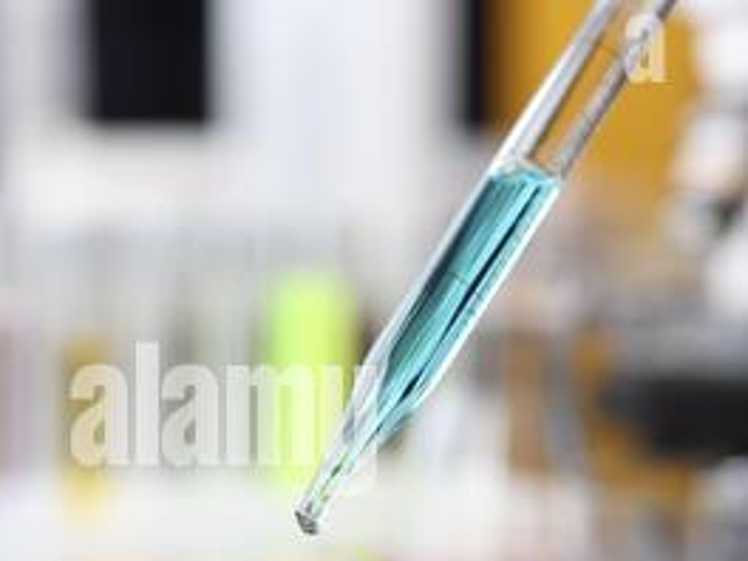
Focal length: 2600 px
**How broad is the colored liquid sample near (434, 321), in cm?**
Approximately 0.9 cm.

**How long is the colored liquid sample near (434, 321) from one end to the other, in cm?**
Approximately 5.8 cm.

